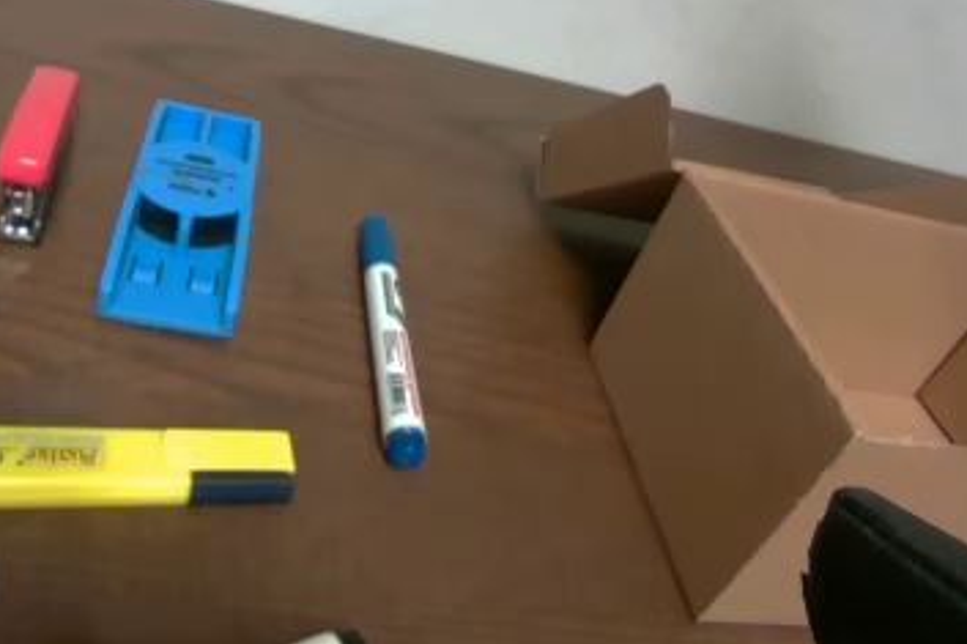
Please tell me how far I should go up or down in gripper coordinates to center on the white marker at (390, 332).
12.3 cm down
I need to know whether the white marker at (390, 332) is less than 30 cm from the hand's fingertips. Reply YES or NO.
YES
